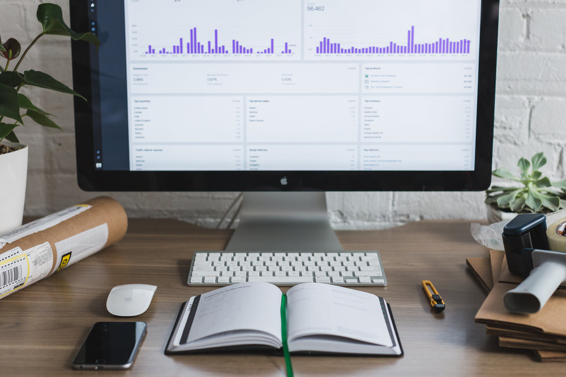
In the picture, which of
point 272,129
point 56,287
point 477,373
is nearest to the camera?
point 477,373

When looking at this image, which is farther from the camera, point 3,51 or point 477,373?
point 3,51

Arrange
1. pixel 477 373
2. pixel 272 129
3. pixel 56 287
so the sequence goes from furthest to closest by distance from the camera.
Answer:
1. pixel 272 129
2. pixel 56 287
3. pixel 477 373

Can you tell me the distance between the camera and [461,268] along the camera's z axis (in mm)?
727

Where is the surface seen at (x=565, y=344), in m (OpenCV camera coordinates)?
(0.28, 0.16, 0.48)

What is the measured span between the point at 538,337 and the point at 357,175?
0.38m

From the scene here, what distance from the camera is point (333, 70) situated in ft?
2.50

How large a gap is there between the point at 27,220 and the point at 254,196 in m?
0.48

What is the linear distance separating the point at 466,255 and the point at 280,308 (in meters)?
0.39

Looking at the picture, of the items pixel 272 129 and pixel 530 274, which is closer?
pixel 530 274

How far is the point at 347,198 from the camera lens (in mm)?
1070

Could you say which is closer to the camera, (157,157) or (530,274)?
(530,274)

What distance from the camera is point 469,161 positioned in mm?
790

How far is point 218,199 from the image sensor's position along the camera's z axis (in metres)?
1.07

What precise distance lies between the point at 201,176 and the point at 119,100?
18 centimetres

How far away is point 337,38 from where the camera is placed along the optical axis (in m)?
0.75

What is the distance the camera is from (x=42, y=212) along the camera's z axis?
1.08m

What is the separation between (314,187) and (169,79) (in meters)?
0.30

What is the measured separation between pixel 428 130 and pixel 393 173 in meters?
0.09

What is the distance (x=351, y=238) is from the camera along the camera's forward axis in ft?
2.83

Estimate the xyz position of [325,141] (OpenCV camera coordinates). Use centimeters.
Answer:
(7, -8, 79)

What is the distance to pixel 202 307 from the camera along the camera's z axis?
57cm

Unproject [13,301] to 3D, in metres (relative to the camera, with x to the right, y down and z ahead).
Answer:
(-0.35, 0.15, 0.62)
